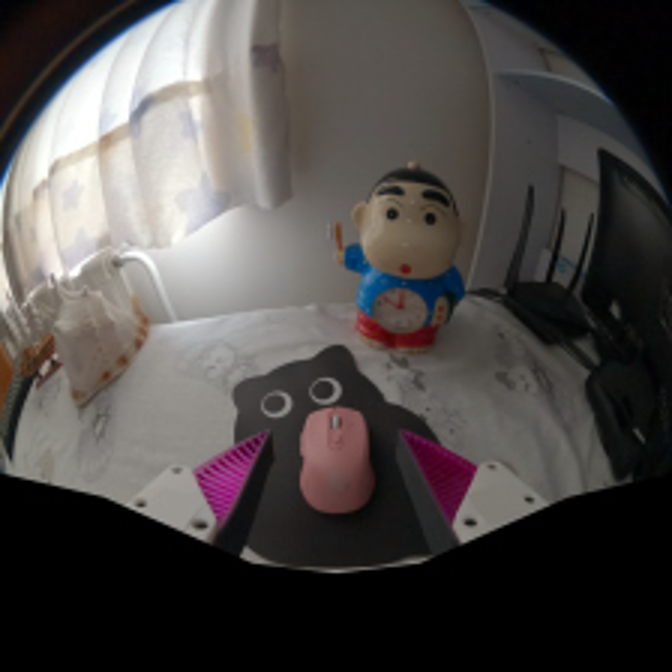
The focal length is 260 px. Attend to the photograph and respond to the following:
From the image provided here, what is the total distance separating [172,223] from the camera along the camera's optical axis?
370mm

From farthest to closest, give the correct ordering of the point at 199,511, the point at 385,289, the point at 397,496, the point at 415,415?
the point at 385,289, the point at 415,415, the point at 397,496, the point at 199,511

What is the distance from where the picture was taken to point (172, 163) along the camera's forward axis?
12.05 inches

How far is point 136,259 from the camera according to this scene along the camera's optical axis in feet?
1.540

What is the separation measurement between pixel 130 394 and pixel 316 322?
302 millimetres

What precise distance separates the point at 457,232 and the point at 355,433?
0.219 m

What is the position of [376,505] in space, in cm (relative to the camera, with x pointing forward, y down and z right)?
(19.6, 15.1, 3.6)

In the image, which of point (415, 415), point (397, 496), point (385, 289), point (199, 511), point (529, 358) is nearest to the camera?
point (199, 511)

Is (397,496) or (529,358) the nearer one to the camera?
(397,496)

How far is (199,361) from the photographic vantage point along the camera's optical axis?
329 millimetres

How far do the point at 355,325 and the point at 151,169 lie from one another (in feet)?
1.471

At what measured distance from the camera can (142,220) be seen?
38.2 cm

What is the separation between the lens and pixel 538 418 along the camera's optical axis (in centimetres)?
24.3

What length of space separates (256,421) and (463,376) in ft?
0.832

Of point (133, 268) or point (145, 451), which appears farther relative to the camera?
point (133, 268)

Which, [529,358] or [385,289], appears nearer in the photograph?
[385,289]

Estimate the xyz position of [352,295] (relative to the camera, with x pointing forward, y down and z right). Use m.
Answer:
(0.690, -0.105, 0.043)

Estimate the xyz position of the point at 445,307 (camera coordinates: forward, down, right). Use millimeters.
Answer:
(287, -32, 127)

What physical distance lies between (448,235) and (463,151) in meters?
0.421

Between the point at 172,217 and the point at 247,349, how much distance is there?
28.5 cm

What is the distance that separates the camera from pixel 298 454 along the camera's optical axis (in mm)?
236

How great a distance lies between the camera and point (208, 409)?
0.273m

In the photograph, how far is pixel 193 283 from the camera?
2.030 feet
